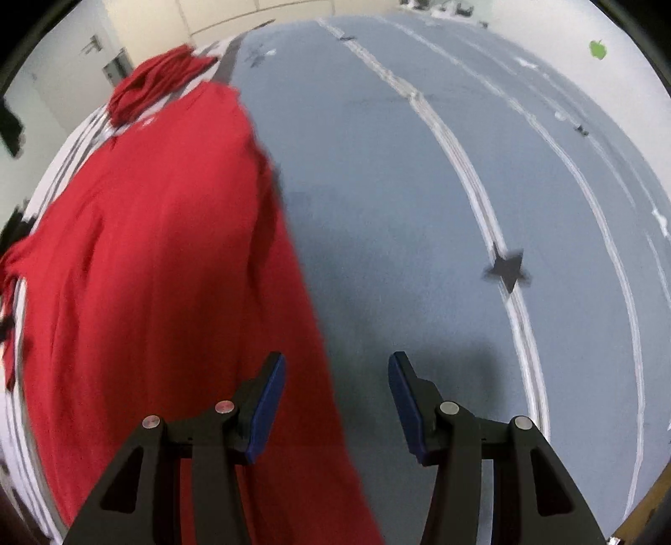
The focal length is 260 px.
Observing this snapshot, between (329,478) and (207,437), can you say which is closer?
(207,437)

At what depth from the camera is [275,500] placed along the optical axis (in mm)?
110

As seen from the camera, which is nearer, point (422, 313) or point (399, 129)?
point (422, 313)

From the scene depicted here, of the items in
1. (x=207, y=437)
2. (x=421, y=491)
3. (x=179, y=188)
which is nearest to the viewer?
(x=207, y=437)

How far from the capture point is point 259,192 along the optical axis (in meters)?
0.177

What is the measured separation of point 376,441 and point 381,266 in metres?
0.102

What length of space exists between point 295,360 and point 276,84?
336 mm

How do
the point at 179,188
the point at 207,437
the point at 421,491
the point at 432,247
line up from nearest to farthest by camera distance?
the point at 207,437 < the point at 421,491 < the point at 432,247 < the point at 179,188

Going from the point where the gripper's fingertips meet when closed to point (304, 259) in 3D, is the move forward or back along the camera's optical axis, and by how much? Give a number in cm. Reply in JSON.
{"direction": "forward", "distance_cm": 3.0}

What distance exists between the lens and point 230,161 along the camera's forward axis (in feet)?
0.631

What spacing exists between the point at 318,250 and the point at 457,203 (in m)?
0.107

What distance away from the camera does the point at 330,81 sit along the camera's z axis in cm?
24.6

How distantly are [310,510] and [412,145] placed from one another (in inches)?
10.79

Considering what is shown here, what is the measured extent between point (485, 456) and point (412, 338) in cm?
8.3

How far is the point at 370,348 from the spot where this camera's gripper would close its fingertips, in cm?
2.2

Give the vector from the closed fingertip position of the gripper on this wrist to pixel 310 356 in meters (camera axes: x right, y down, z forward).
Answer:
(-0.015, -0.001, 0.012)

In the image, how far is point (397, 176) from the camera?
178 mm

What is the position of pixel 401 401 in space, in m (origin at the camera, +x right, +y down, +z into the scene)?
(0.025, 0.042, 0.091)

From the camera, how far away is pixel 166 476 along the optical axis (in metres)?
0.049

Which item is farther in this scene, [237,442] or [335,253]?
[335,253]

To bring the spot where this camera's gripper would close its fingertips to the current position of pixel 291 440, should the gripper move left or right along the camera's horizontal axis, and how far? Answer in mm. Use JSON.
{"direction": "left", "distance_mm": 25}

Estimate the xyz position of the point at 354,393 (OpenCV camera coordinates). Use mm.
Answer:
(10, 55, 133)

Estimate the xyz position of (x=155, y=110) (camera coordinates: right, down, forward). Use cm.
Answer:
(-33.1, -33.4, 30.1)

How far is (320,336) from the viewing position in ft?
0.474

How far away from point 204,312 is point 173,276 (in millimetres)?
39

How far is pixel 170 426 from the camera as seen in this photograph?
0.222 feet

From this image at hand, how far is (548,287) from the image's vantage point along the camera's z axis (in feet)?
0.468
